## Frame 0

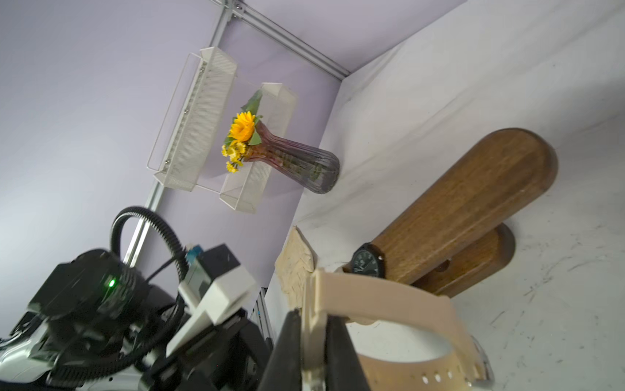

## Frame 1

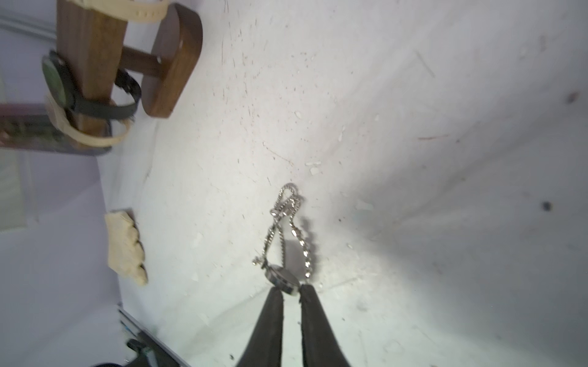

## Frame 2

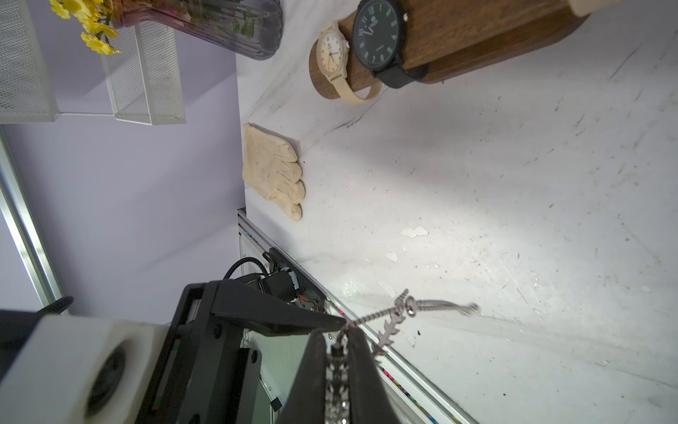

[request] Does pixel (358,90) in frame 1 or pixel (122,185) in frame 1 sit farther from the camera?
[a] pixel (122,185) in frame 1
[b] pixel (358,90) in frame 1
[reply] [a]
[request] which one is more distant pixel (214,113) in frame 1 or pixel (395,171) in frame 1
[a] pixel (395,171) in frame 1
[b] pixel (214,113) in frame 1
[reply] [b]
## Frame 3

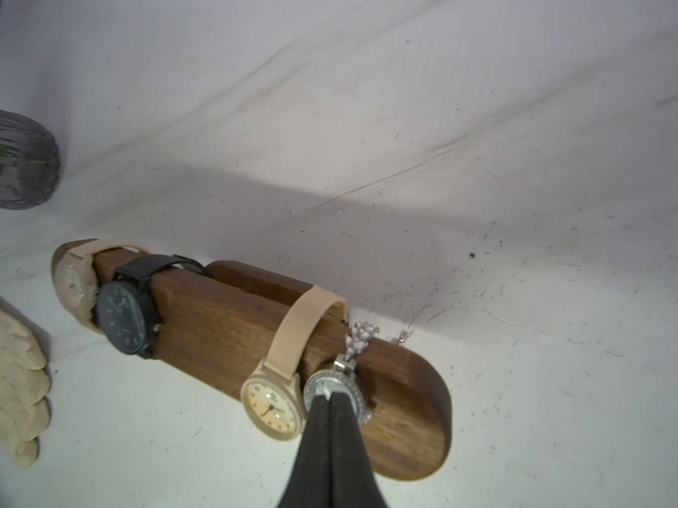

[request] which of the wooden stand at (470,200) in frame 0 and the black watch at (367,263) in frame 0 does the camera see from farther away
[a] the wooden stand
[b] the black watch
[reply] [b]
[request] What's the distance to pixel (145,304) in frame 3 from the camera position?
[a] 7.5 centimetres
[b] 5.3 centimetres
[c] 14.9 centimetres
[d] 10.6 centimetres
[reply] [c]
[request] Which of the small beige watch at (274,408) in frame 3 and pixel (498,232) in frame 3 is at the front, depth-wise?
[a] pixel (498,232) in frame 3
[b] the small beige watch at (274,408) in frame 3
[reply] [b]
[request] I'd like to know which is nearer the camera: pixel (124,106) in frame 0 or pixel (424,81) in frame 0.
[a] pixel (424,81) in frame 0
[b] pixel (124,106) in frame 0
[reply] [a]
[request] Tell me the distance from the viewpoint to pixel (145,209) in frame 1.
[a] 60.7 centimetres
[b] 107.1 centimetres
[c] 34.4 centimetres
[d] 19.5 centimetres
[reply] [c]
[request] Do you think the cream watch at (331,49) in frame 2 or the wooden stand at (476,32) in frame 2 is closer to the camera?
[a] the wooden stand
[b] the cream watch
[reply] [a]
